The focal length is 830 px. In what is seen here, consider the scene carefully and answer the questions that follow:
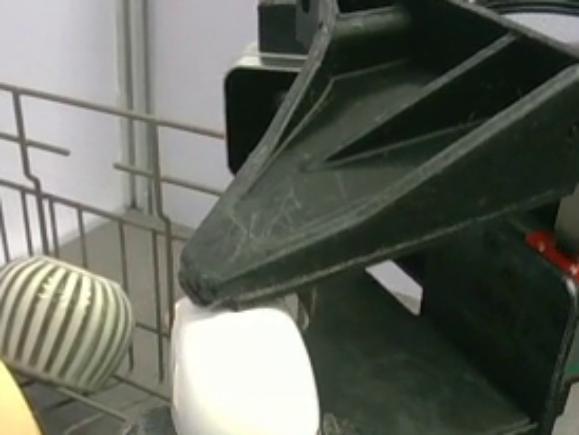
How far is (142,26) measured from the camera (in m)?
0.94

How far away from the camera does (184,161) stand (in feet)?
3.20

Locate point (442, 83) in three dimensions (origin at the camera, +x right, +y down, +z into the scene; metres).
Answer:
(0.029, -0.025, 0.161)

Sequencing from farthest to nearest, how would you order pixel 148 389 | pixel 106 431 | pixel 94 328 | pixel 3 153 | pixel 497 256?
pixel 3 153
pixel 148 389
pixel 106 431
pixel 94 328
pixel 497 256

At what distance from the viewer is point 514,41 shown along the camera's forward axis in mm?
164

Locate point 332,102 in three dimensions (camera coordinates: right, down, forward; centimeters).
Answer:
(0.9, -2.3, 17.4)

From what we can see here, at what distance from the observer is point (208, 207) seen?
0.97 m

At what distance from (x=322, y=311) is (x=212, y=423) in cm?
10.2

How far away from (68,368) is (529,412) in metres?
0.38

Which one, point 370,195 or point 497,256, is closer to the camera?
point 370,195

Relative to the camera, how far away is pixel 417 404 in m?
0.19

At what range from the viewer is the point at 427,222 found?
144mm

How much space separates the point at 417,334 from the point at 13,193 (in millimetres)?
714

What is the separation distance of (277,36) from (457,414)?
0.14 metres

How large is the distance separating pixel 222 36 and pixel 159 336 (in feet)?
1.14

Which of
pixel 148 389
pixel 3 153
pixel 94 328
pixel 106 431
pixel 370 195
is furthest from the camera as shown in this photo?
pixel 3 153

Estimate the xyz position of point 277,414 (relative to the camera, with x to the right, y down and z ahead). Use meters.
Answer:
(-0.002, 0.028, 0.117)

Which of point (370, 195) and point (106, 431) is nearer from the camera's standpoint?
point (370, 195)

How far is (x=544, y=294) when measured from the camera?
18.2 cm

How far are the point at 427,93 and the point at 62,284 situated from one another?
16.06 inches

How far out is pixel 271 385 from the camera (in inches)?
4.69

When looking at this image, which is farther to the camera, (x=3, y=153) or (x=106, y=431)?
(x=3, y=153)

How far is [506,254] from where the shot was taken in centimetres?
19.1
